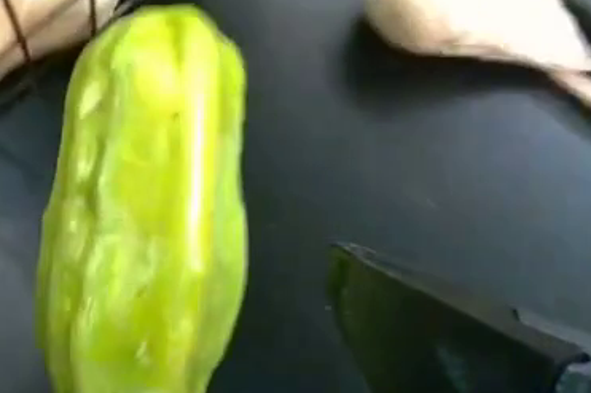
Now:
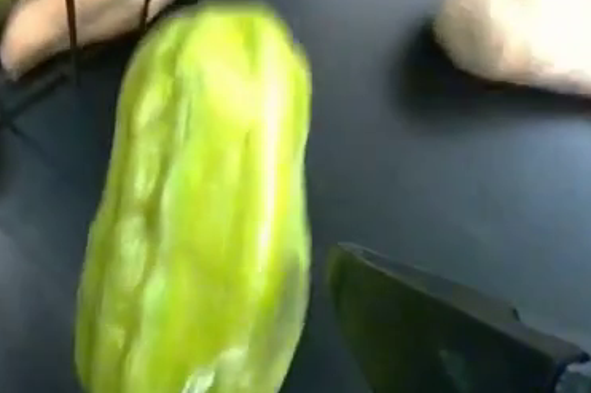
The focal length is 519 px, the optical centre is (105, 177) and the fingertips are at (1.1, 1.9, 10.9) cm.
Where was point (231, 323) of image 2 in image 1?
[167, 289]
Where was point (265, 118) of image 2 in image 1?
[191, 101]
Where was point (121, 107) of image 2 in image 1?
[67, 103]
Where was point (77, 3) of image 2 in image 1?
[22, 16]
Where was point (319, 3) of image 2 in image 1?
[266, 1]
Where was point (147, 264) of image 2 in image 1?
[88, 240]
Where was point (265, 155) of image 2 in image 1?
[192, 133]
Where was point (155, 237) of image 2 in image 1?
[94, 216]
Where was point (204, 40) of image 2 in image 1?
[133, 36]
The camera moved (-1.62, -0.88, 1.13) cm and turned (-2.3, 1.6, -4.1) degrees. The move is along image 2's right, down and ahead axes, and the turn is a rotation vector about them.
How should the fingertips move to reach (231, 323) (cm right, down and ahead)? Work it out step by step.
Match in image 1: (167, 289)
Lens distortion: small
Without the rotation = (167, 289) rotated by (2.3, -1.6, 4.1) degrees = (145, 271)
Parallax in x = 145 - 231 = -86 px
Pixels from centre = 145 - 105 = 40 px
Depth = (focal length * move right - pixels from centre * move ahead) / parallax = (519 * (-1.62) - 40 * 1.13) / (-86) = (-840.78 - 45.2) / (-86) = -885.98 / (-86) = 10.3 cm
Right of the camera = (x - centre x) * depth / focal length = (231 - 105) * 10.3 / 519 = 2.5 cm
Down from the camera = (y - centre y) * depth / focal length = (323 - 177) * 10.3 / 519 = 2.9 cm
Offset = (right, down, depth) - fingertips = (2.5, 2.9, 10.3) - (1.1, 1.9, 10.9) = (1.4, 1.0, -0.6) cm
Between the fingers? yes
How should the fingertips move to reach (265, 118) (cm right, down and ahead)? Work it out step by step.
Match in image 1: (191, 101)
Lens distortion: small
Without the rotation = (191, 101) rotated by (2.3, -1.6, 4.1) degrees = (183, 86)
Parallax in x = 183 - 265 = -82 px
Pixels from centre = 183 - 105 = 78 px
Depth = (focal length * move right - pixels from centre * move ahead) / parallax = (519 * (-1.62) - 78 * 1.13) / (-82) = (-840.78 - 88.14) / (-82) = -928.92 / (-82) = 11.3 cm
Right of the camera = (x - centre x) * depth / focal length = (265 - 105) * 11.3 / 519 = 3.5 cm
Down from the camera = (y - centre y) * depth / focal length = (118 - 177) * 11.3 / 519 = -1.3 cm
Offset = (right, down, depth) - fingertips = (3.5, -1.3, 11.3) - (1.1, 1.9, 10.9) = (2.4, -3.2, 0.4) cm
Between the fingers? no
